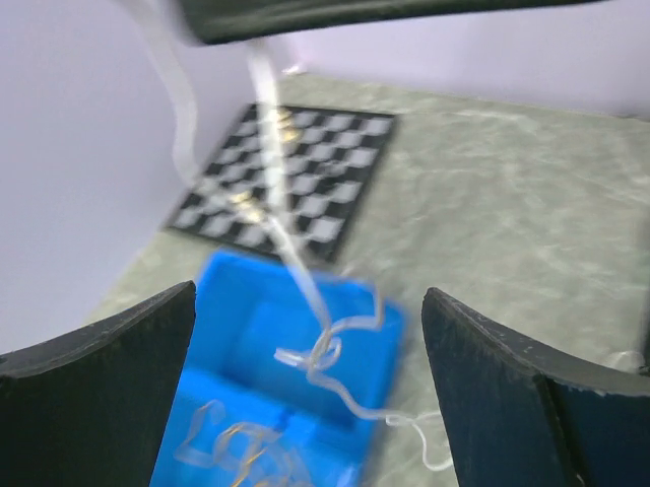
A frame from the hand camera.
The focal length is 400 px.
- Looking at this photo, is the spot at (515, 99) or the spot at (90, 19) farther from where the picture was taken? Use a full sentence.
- Between the spot at (515, 99) and the spot at (90, 19), the one lying at greater depth is the spot at (515, 99).
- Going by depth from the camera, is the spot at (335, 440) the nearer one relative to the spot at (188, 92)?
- Yep
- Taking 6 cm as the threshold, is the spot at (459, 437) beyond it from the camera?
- Yep
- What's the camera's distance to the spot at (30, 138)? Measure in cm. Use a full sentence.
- The spot at (30, 138) appears at a camera distance of 51.1 cm.
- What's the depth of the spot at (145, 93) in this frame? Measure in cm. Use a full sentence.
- The image puts the spot at (145, 93) at a depth of 61.7 cm.
